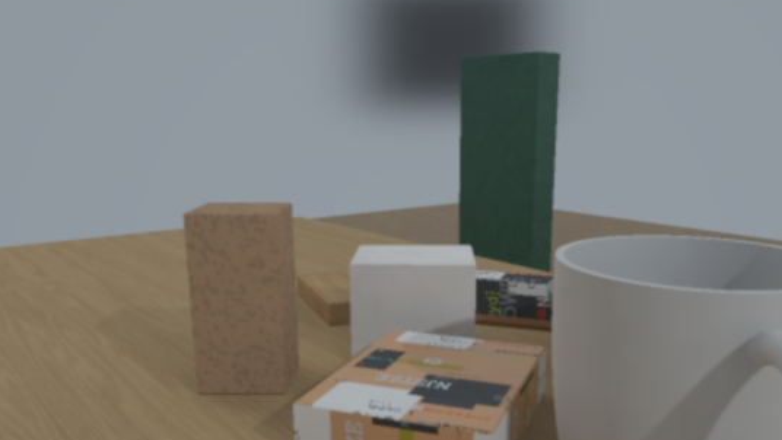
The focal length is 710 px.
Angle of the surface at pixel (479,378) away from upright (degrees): 90
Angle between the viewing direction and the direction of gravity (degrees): 81
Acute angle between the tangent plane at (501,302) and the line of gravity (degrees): 0
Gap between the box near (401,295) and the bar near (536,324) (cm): 2
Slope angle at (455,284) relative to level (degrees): 90
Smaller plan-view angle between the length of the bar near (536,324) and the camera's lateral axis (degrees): 22
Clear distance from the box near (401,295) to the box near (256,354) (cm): 3
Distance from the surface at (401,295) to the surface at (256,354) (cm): 8
